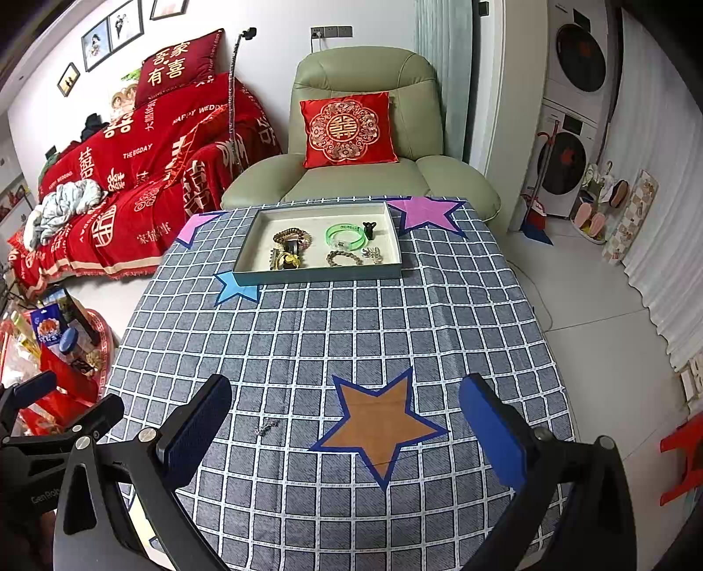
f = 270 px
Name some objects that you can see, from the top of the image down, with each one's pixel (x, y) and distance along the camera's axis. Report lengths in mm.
1. red square pillow: [353, 129]; 1004 mm
2. green leather armchair: [422, 169]; 998 mm
3. brown beaded bracelet: [304, 239]; 529 mm
4. green bracelet: [362, 241]; 513 mm
5. small silver jewelry: [374, 253]; 499 mm
6. shallow rectangular tray: [251, 267]; 493 mm

